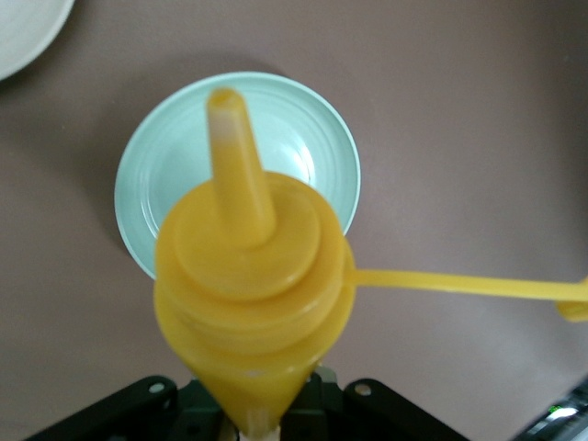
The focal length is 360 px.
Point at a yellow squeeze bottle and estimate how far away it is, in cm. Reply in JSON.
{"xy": [254, 302], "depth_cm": 8.0}
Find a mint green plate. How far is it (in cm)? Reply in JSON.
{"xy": [305, 140], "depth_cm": 30.4}
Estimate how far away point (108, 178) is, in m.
0.27
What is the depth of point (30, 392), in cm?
32.6
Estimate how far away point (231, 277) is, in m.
0.08
